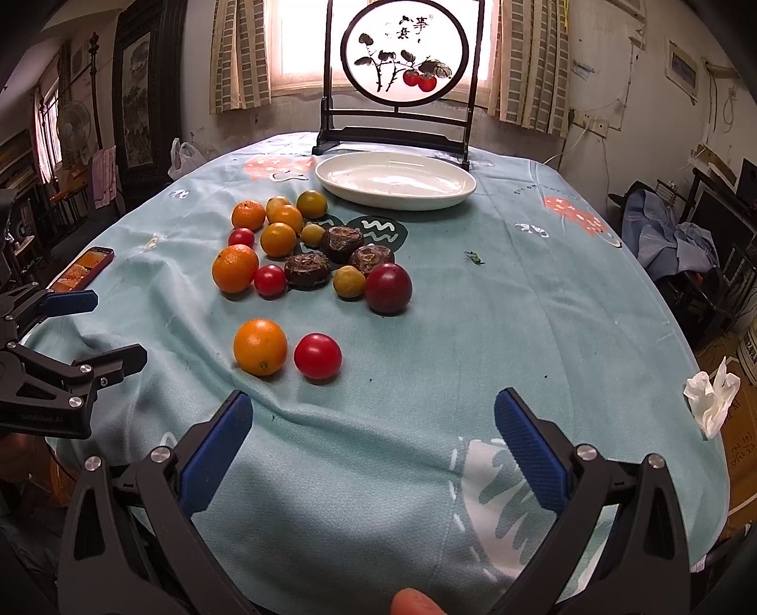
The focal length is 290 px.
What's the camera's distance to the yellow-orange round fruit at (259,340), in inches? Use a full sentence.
The estimated depth of the yellow-orange round fruit at (259,340) from the camera is 7 in.
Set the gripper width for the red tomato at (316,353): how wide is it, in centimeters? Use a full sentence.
Side to side, the width of the red tomato at (316,353) is about 3 cm.
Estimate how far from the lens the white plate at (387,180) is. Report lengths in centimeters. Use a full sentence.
The white plate at (387,180) lies at roughly 47 cm from the camera.
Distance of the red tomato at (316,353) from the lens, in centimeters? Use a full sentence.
In this image, the depth of the red tomato at (316,353) is roughly 18 cm.
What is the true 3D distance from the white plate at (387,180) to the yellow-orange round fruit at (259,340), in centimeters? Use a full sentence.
Measured in 3D, the distance from the white plate at (387,180) to the yellow-orange round fruit at (259,340) is 39 cm.
